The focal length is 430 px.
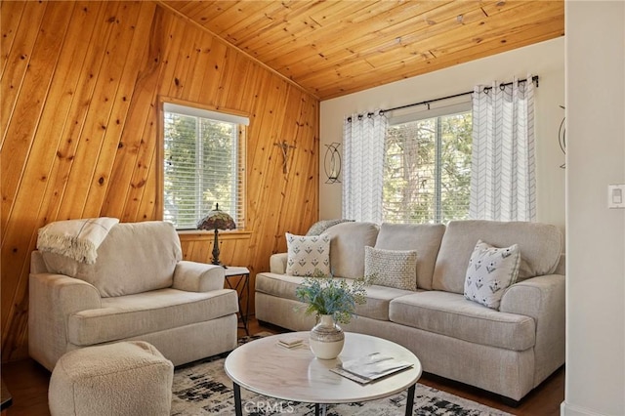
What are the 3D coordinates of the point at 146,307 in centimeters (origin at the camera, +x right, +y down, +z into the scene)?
(-107, 64, 281)

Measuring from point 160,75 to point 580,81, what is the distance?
10.7 ft

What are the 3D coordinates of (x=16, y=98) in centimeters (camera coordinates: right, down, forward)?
(-215, -80, 314)

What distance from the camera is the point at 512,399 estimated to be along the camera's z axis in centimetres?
241

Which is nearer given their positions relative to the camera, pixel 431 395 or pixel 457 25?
pixel 431 395

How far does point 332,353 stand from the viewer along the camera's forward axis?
2020mm

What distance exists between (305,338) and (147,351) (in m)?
0.83

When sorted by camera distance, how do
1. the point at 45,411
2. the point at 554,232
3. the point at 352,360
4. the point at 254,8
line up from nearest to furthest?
the point at 352,360 → the point at 45,411 → the point at 554,232 → the point at 254,8

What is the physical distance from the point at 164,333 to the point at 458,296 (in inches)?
80.5

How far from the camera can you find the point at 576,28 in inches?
83.4

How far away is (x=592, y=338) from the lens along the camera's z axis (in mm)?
2076

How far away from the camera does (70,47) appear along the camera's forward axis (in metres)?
3.39

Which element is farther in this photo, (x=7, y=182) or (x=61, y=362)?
(x=7, y=182)

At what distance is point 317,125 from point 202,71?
158 cm

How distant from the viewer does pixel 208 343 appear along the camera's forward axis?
310cm

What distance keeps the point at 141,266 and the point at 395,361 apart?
2.16m

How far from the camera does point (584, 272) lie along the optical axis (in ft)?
6.88

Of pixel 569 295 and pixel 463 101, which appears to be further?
pixel 463 101

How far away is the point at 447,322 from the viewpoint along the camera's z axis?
267 centimetres

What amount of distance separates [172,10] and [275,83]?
51.2 inches

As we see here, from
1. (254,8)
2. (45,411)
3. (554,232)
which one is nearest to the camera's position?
(45,411)

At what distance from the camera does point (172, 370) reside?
220cm

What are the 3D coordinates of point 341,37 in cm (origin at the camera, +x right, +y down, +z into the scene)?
(26, -153, 390)
